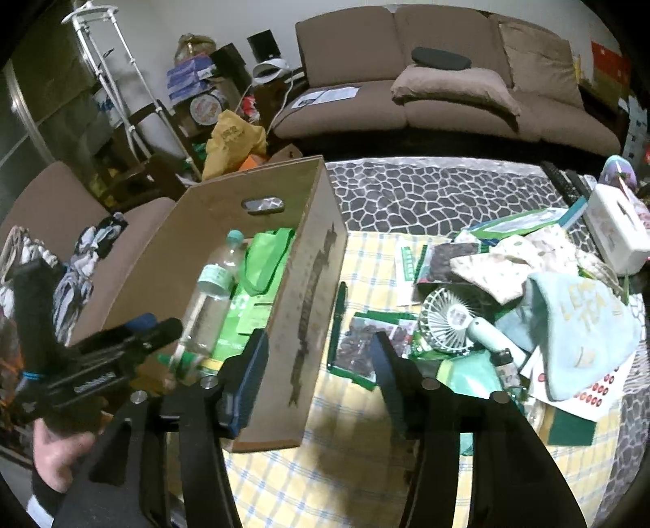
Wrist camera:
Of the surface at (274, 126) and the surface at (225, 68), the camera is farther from the surface at (225, 68).
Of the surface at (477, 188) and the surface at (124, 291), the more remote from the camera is the surface at (477, 188).
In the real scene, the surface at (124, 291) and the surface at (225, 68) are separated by 1.653 m, point to point.
